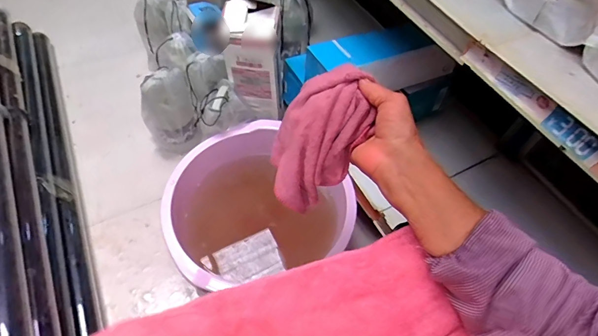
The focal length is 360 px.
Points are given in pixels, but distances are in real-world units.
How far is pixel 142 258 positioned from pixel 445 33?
0.732 m

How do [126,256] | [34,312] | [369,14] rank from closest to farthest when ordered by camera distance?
[34,312] < [126,256] < [369,14]

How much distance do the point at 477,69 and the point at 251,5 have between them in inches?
19.35

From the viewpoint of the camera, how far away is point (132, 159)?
3.163 ft

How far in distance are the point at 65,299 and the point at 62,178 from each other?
1.013 feet

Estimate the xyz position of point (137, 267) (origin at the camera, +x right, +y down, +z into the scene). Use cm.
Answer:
(-35.3, 21.8, 79.4)

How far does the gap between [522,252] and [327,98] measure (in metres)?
0.233

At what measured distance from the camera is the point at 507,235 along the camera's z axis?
321mm

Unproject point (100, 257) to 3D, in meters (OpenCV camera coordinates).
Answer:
(-0.437, 0.196, 0.798)

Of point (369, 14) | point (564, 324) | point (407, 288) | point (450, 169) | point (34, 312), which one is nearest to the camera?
point (564, 324)

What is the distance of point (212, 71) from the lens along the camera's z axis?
878 mm

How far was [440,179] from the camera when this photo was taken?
0.349 m

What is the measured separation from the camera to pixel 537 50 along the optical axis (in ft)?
1.683

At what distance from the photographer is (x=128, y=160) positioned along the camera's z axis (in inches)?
37.89

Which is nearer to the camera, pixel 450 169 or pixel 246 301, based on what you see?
pixel 246 301

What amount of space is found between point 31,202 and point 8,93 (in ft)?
1.056

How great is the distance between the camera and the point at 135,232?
0.843 m

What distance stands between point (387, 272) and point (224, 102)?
1.716 ft

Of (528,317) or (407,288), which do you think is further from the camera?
(407,288)

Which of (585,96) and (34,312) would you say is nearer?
(585,96)

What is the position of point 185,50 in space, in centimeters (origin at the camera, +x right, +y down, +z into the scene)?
(-28.4, -29.6, 91.1)

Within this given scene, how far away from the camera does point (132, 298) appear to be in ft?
2.554

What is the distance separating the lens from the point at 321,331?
374 millimetres
